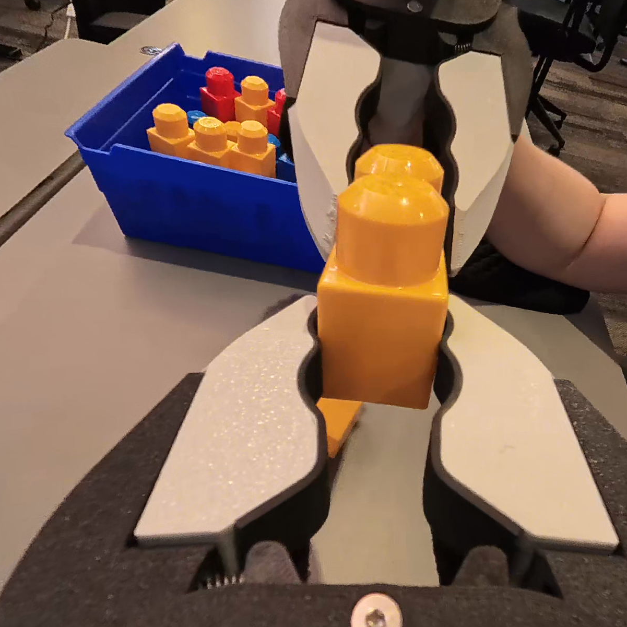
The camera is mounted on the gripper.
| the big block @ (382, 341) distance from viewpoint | 4.2 in |
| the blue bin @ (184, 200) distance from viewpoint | 14.8 in |
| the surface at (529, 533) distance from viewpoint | 2.3 in |
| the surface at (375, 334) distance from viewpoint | 4.1 in |
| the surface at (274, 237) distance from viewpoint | 15.4 in |
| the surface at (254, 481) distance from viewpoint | 2.8 in |
